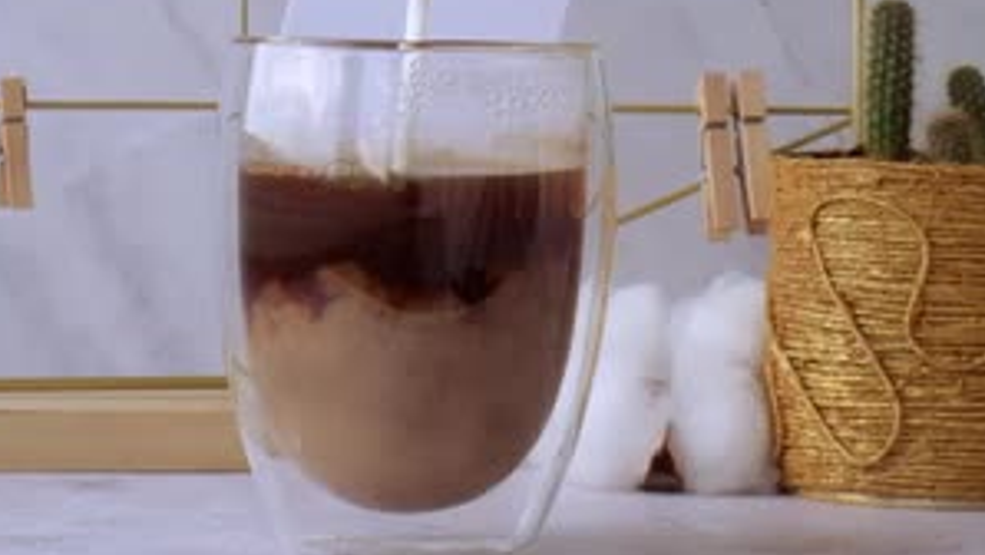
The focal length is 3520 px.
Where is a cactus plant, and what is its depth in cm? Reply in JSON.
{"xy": [890, 80], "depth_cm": 90.3}
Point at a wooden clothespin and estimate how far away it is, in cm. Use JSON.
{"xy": [718, 156], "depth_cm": 97.2}
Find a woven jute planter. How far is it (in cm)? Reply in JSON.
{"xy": [943, 332], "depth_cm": 88.0}
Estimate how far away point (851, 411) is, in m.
0.890
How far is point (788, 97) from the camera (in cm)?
116.7
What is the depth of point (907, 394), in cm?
88.3
